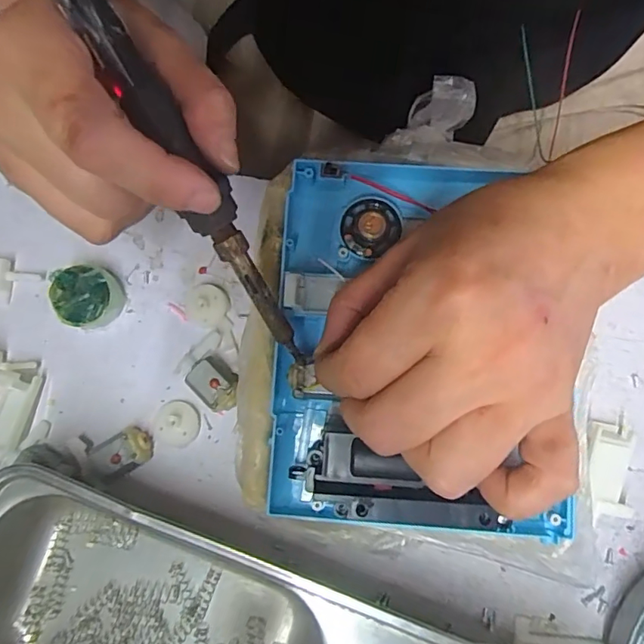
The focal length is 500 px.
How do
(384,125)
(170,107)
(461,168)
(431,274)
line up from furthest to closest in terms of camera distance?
(384,125)
(461,168)
(170,107)
(431,274)

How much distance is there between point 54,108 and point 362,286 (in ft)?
0.392

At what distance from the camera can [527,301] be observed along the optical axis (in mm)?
158

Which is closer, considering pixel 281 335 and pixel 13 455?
pixel 281 335

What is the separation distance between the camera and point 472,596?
0.249m

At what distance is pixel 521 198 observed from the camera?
180 mm

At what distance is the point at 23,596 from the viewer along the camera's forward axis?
24.4cm

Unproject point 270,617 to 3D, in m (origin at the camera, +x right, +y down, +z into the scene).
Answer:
(-0.024, 0.142, 0.241)

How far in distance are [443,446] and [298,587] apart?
0.338 feet

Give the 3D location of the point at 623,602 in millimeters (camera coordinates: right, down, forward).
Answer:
(145, 135, 243)

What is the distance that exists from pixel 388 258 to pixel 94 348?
0.175m

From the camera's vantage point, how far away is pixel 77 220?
0.628 ft

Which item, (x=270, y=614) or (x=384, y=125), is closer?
(x=270, y=614)

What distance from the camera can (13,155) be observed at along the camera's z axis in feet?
0.588

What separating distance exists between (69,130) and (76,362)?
6.34 inches

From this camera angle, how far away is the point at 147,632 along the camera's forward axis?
0.804ft

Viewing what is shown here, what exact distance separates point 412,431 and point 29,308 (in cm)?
22.7

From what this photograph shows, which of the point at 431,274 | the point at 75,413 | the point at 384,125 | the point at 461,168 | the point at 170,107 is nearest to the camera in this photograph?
the point at 431,274

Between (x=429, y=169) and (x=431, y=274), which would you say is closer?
(x=431, y=274)

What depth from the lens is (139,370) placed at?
0.891 feet

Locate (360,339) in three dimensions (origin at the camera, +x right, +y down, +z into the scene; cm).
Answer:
(1.3, 0.6, 16.9)

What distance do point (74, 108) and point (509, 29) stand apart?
28.6cm

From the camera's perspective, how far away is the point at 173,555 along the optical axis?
248 mm
